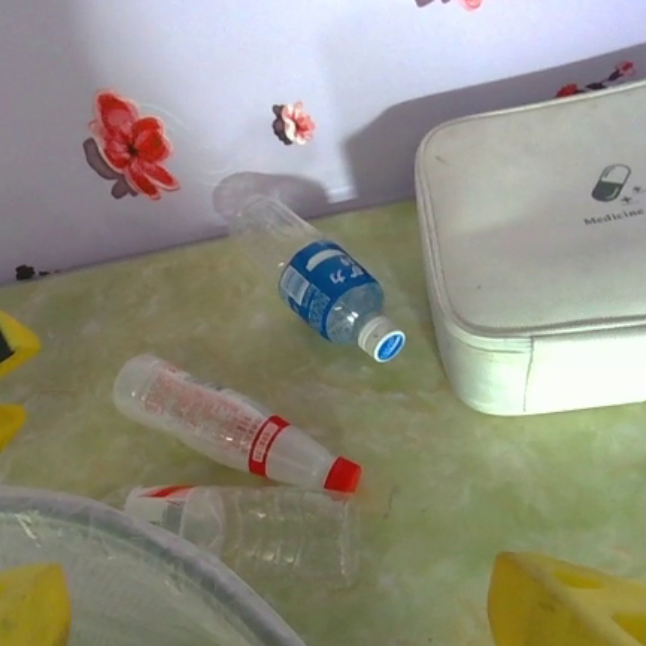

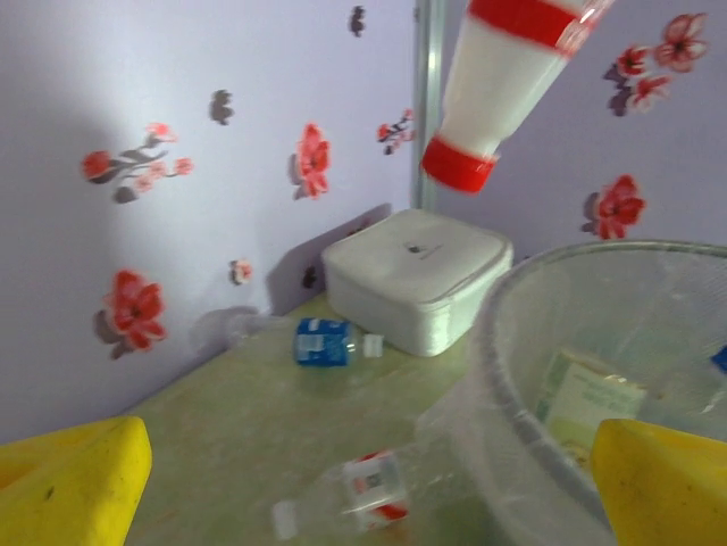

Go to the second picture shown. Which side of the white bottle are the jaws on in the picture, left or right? left
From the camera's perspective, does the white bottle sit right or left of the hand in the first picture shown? left
